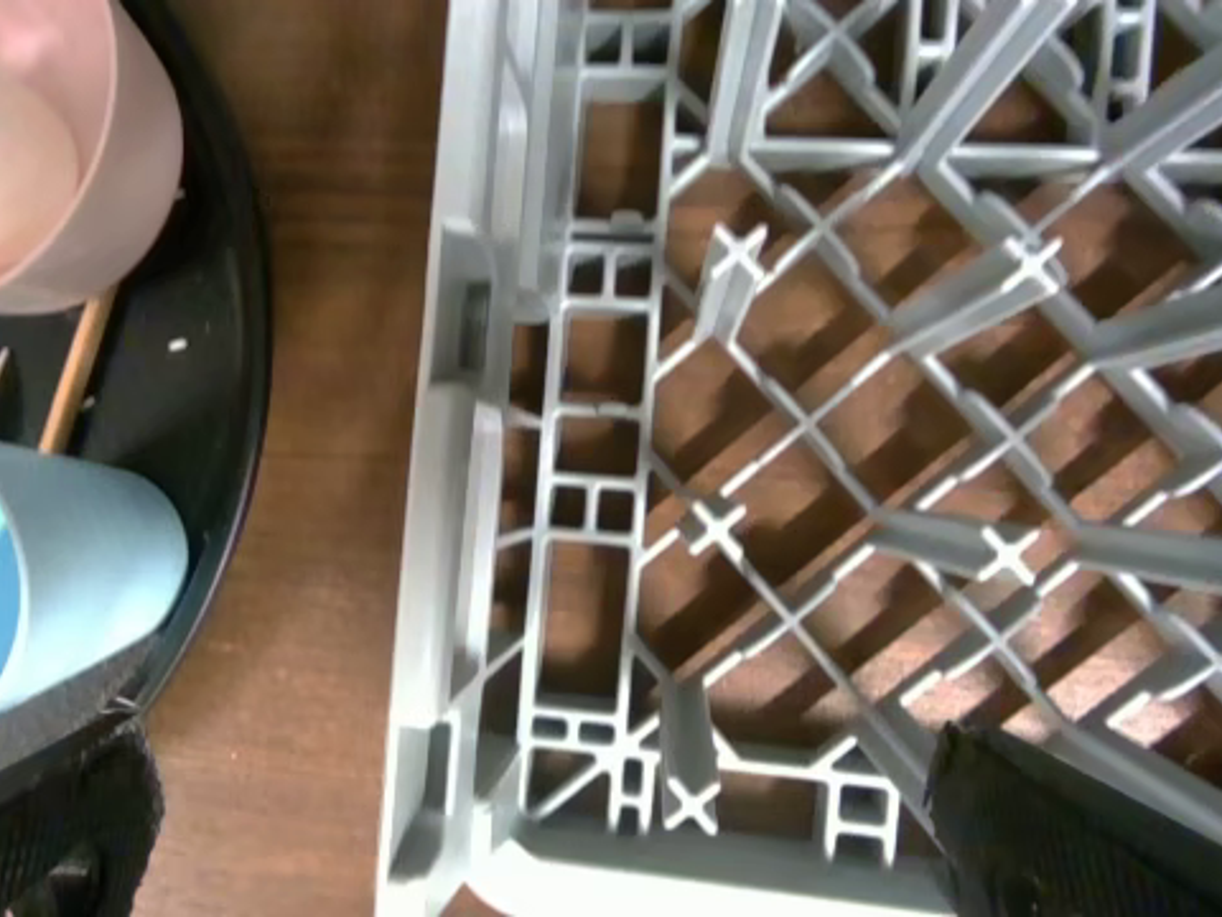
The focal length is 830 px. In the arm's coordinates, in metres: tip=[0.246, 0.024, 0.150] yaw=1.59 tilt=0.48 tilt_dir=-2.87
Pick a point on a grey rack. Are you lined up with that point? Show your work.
Grey rack: pixel (604, 510)
Going straight down, the gripper lands at: (614, 591)
Offset right in the picture ~ -0.003 m
Offset up in the picture ~ 0.025 m
Picture right, in the arm's axes = (cos(yaw), sin(yaw)) = (cos(1.59), sin(1.59)) = (-0.019, 1.000)
Picture up, in the arm's axes = (-sin(yaw), cos(yaw)) = (-1.000, -0.019)
Move = offset right * picture right + offset up * picture up = -0.003 * (-0.019, 1.000) + 0.025 * (-1.000, -0.019) = (-0.025, -0.003) m
Target = tip + move = (0.246, 0.024) + (-0.025, -0.003) = (0.221, 0.021) m
Length of the move = sqrt((-0.025)**2 + (-0.003)**2) = 0.025 m
Lined up (within 0.02 m)? 0.025 >= 0.02, so no
